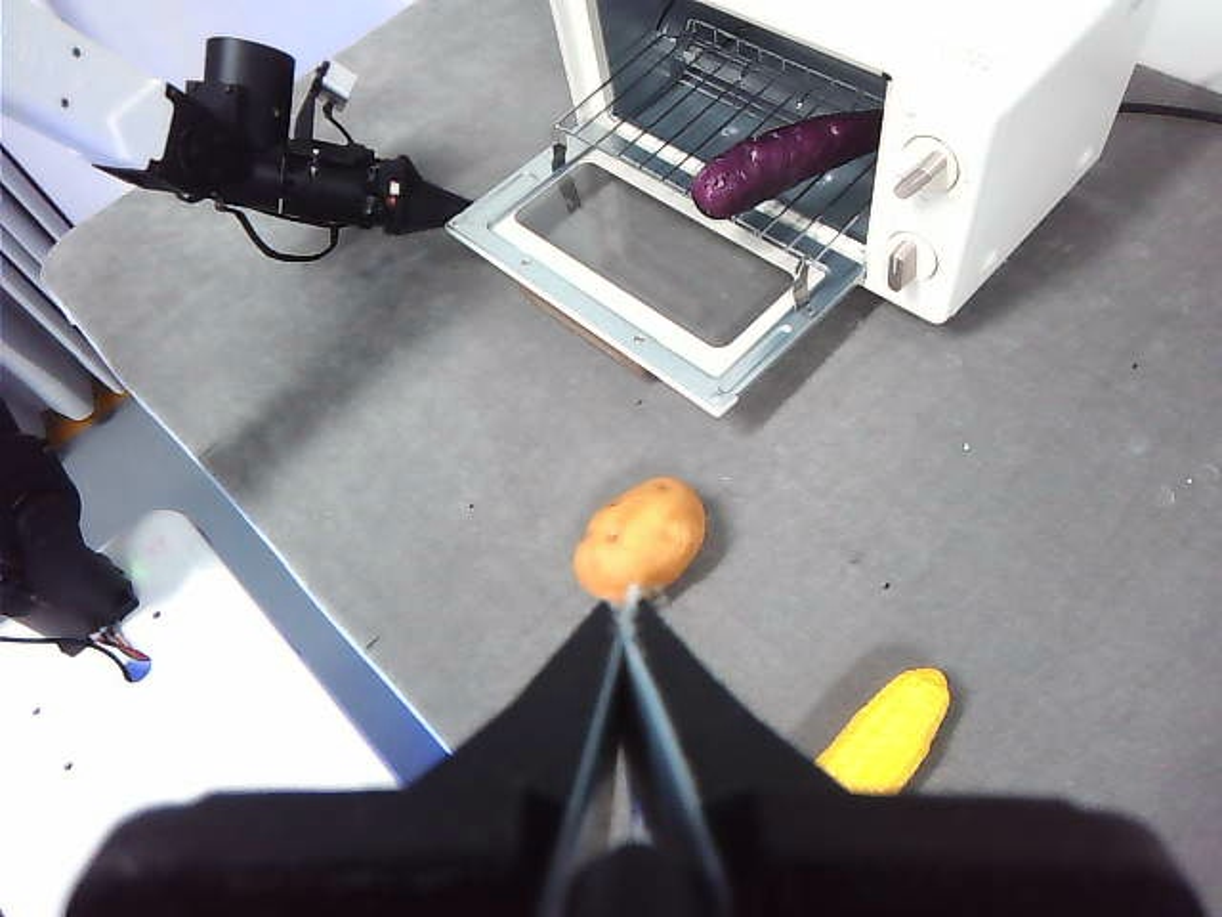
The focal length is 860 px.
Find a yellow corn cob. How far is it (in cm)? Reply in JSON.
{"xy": [881, 749], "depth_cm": 44.7}
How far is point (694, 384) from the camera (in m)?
0.58
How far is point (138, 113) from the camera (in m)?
0.51
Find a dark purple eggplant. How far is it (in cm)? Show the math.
Position in the image: (791, 153)
Opposite edges: (775, 130), (799, 182)
Apparent size = √((799 - 775)² + (182 - 130)²) = 57 px
Physical size ≈ 3.7 cm
Distance from the camera = focal length × physical size / apparent size = 860 × 3.7 / 57 = 55.8 cm
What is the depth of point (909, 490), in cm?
56.5
